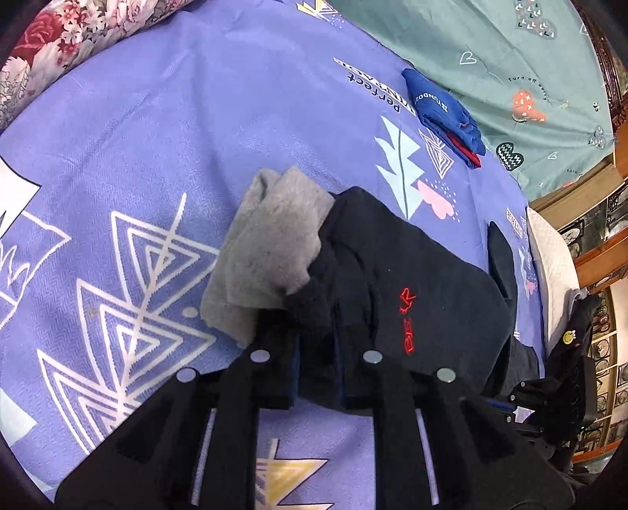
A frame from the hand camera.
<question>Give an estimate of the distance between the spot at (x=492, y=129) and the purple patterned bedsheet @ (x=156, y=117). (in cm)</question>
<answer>around 82.4 cm</answer>
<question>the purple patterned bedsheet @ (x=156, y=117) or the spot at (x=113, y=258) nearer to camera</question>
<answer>the spot at (x=113, y=258)</answer>
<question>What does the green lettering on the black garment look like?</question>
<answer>The lettering on the black garment is red, not green.</answer>
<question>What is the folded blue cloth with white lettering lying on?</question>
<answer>It is lying on the purple patterned bed sheet.</answer>
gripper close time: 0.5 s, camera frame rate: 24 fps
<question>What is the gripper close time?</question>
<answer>The gripper close time is 0.5 s.</answer>
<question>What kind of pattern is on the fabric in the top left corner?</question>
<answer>It has a floral pattern with red, pink and white flowers.</answer>
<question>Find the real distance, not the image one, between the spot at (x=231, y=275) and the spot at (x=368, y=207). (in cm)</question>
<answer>around 10.3 cm</answer>
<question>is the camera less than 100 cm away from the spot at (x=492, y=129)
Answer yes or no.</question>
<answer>yes</answer>
